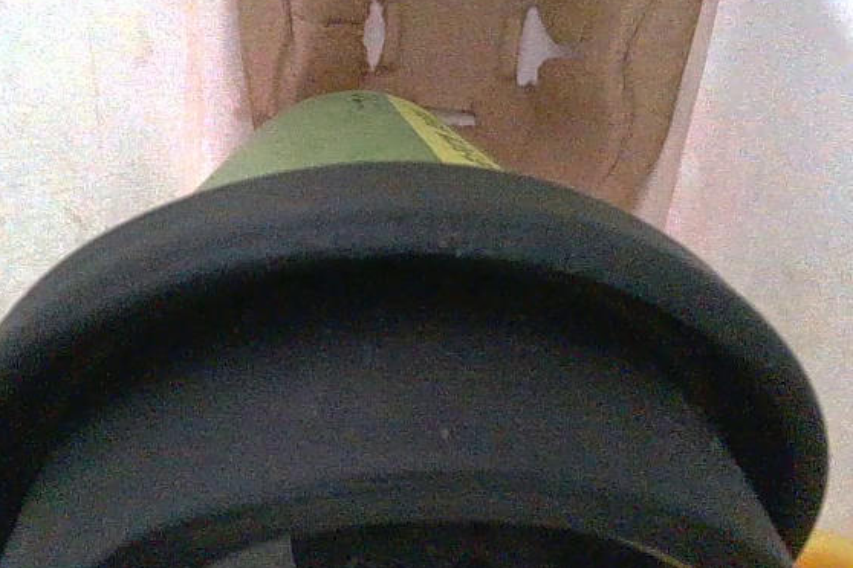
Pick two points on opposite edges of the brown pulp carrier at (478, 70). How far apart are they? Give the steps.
Physical size ≈ 13.5 cm
Edge pixels: (243, 70), (684, 70)
Size in pixels = 684 − 243 = 441 px
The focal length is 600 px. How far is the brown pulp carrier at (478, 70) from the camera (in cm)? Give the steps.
Depth = focal length × physical size ÷ size in pixels = 600 × 13.5 ÷ 441 = 18.4 cm
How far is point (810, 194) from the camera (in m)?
0.199
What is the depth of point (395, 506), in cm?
4.7
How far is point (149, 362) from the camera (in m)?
0.061
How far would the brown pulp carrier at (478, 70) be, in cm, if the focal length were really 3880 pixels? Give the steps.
Depth = focal length × physical size ÷ size in pixels = 3880 × 13.5 ÷ 441 = 118.8 cm
